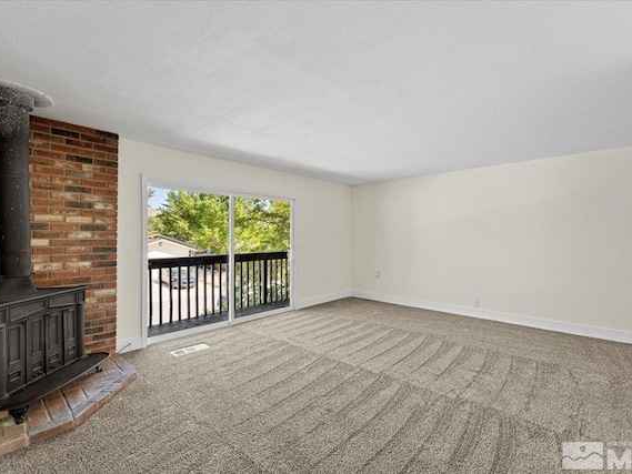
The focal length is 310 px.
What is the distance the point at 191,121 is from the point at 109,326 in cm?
227

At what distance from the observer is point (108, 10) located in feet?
4.84

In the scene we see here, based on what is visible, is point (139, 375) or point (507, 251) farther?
point (507, 251)

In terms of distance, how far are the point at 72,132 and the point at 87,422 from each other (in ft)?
8.45

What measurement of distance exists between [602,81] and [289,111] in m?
2.27

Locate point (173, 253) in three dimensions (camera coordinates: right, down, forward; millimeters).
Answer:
(-1856, 220, 4098)

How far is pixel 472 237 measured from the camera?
484 cm

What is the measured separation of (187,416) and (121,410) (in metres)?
0.51

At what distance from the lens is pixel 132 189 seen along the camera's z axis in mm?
3491

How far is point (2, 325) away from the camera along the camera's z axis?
2068 mm

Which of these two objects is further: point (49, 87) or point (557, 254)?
point (557, 254)

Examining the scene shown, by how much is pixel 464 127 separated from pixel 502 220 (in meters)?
2.19

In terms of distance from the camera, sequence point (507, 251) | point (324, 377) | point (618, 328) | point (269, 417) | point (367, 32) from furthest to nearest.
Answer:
point (507, 251), point (618, 328), point (324, 377), point (269, 417), point (367, 32)

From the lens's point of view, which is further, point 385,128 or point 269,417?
point 385,128

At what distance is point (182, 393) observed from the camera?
2.51 metres

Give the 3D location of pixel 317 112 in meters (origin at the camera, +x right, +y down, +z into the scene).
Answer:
(0.01, -1.06, 2.65)

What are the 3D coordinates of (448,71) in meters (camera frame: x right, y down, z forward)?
(0.86, -1.07, 1.98)

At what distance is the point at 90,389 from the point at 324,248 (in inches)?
159

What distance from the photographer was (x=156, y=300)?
4328mm

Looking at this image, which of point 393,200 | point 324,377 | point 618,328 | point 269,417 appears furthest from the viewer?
point 393,200

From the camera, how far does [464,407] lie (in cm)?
226

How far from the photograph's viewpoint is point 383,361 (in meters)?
3.11

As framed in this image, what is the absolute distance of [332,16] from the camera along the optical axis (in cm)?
149
